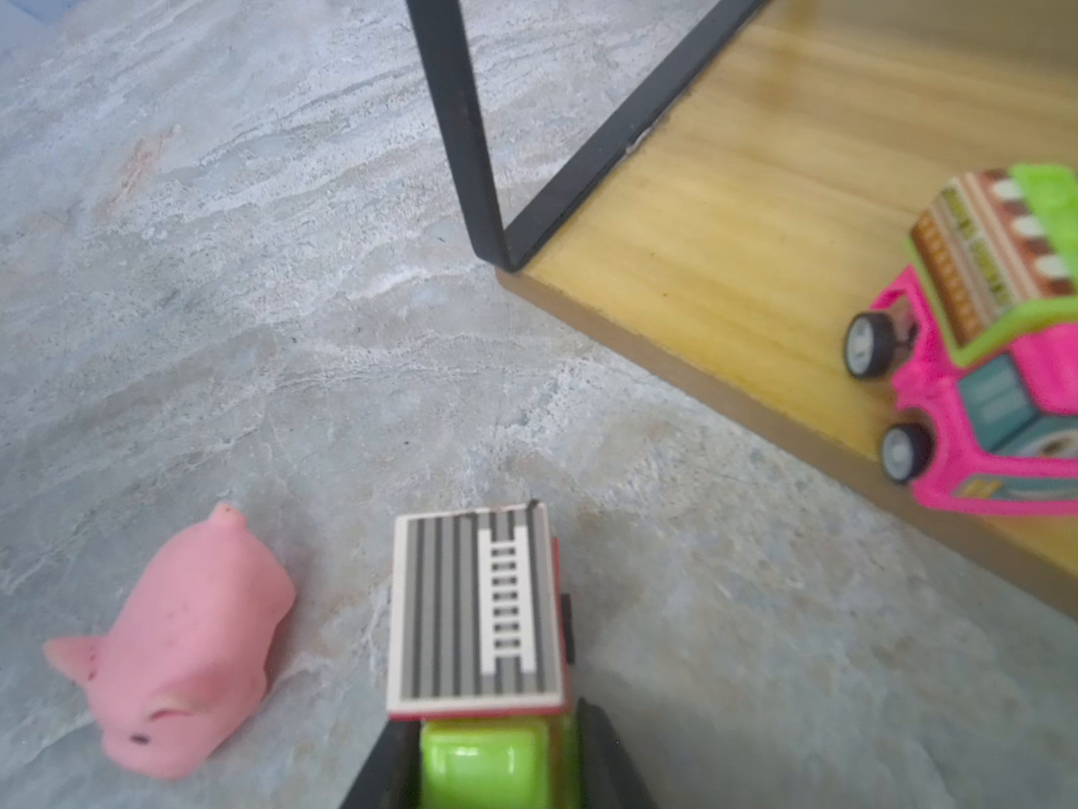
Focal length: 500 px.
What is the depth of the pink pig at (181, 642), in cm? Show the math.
True size: about 3.4 cm
Endpoints: (135, 587), (245, 718)
Size in the image = sqrt((245 - 135)^2 + (718 - 587)^2) = 171 px
Depth = focal length * true size / size in the image = 500 * 3.4 / 171 = 9.9 cm
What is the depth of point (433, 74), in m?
0.10
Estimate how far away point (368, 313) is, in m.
0.16
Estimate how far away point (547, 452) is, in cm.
12.8
